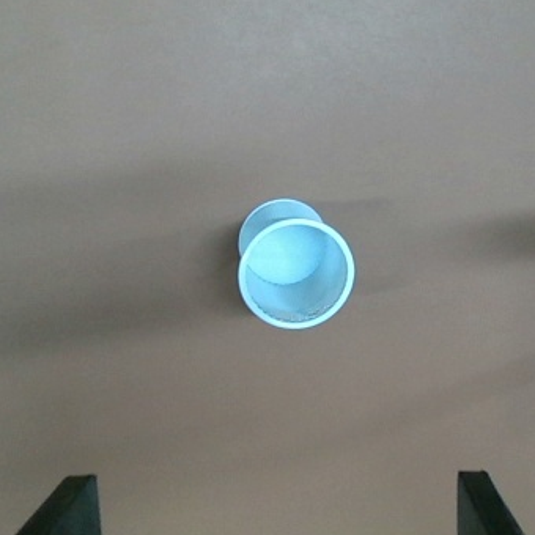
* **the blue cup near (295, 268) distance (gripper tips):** 401 millimeters.
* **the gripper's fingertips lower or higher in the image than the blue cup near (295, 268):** Lower.
